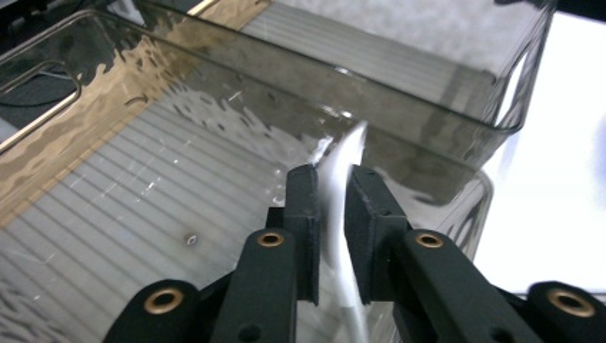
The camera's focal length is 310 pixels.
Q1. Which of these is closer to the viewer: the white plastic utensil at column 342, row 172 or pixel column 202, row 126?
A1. the white plastic utensil at column 342, row 172

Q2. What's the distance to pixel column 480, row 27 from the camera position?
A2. about 25.3 cm

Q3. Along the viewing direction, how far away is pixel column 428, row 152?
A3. about 13.9 cm

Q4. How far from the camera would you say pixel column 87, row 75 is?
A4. about 21.6 cm

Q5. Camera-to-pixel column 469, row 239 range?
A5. about 12.2 cm

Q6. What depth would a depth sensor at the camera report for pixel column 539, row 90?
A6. about 26.4 cm

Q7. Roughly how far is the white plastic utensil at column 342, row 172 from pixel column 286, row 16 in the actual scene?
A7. about 27.7 cm

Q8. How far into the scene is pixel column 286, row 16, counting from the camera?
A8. about 32.3 cm

